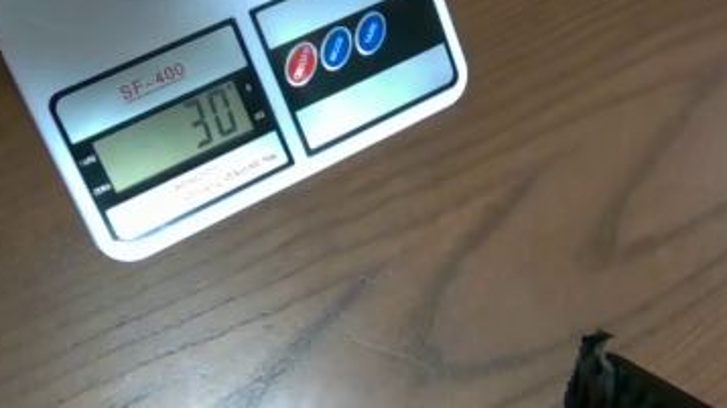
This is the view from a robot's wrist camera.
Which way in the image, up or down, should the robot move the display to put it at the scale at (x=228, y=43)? up
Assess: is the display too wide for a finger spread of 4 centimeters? no
